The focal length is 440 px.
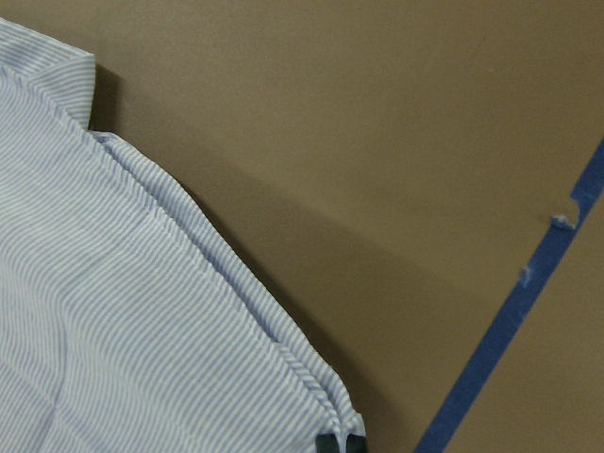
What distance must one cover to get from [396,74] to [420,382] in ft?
0.440

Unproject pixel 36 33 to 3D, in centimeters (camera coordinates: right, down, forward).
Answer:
(-12.8, -9.2, 20.9)

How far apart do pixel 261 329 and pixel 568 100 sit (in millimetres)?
152

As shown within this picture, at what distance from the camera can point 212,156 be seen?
20.9 centimetres

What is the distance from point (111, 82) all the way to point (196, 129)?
54mm

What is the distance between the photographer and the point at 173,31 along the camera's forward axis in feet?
0.702

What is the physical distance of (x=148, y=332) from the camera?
6.69 inches

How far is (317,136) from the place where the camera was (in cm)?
19.8

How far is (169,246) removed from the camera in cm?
17.6

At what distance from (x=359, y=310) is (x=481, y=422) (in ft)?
0.222

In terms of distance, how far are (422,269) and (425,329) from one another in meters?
0.026

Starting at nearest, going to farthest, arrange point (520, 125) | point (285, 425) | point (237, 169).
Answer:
1. point (285, 425)
2. point (520, 125)
3. point (237, 169)

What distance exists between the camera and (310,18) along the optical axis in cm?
19.9

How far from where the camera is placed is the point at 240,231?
0.206m

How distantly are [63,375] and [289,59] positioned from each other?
0.565 ft

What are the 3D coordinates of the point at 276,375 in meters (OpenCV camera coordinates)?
(-0.009, 0.054, 0.156)

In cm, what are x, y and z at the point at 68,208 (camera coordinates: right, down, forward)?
(-10.2, -0.7, 19.0)

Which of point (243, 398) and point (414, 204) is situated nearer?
point (243, 398)

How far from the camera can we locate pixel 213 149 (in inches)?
8.22

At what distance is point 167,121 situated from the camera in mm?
214

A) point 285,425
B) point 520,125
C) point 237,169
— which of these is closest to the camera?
point 285,425

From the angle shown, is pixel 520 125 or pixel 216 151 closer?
pixel 520 125

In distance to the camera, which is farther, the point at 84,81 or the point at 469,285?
the point at 84,81
